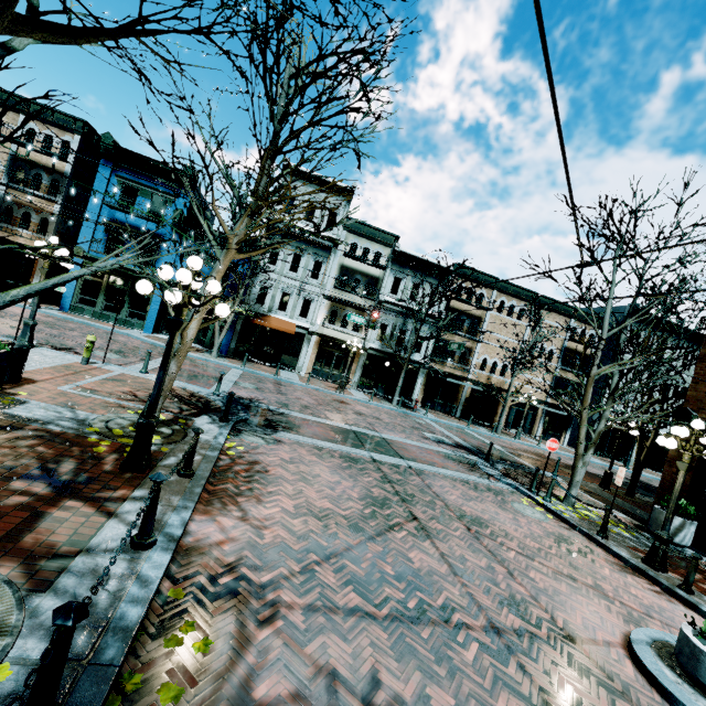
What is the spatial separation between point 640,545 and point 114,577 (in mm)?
12531

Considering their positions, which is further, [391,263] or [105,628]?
[391,263]

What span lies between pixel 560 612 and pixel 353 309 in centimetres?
2283

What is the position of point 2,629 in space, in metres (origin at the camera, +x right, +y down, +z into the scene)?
(-2.81, 2.22, 2.83)

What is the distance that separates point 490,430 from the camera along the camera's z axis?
26453 millimetres

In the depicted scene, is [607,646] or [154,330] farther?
[154,330]

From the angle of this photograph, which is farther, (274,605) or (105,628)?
(274,605)

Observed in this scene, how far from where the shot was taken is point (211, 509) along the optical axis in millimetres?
5668

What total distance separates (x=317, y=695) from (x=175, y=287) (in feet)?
16.9

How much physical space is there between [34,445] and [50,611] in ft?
12.4

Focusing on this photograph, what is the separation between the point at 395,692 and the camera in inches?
137

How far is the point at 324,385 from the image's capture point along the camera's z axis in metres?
24.4

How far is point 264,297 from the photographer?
25.5m

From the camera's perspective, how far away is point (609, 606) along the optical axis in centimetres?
634

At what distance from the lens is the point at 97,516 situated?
453 centimetres

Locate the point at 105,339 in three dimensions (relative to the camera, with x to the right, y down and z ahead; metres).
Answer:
(-12.55, -0.70, 17.89)

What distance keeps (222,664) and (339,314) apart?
2419 cm

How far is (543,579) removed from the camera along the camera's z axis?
21.6ft

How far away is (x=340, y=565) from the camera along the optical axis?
521cm

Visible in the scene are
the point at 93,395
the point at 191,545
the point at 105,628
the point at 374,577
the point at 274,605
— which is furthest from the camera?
the point at 93,395

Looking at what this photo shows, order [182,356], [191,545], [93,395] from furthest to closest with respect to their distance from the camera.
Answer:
[93,395]
[182,356]
[191,545]

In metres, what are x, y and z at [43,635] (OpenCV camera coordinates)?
(-2.53, 2.31, 2.89)

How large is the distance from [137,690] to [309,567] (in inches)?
95.0
